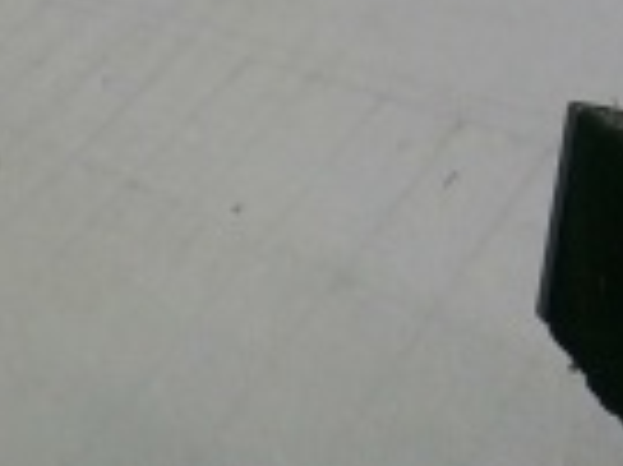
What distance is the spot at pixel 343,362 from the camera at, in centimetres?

19.3 centimetres

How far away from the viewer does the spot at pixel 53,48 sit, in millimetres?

277 millimetres

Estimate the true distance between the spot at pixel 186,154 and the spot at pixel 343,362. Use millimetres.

70 millimetres

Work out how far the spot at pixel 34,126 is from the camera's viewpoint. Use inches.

10.0 inches

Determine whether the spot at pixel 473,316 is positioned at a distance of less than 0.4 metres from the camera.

yep

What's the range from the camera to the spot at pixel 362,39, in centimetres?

25.3 centimetres

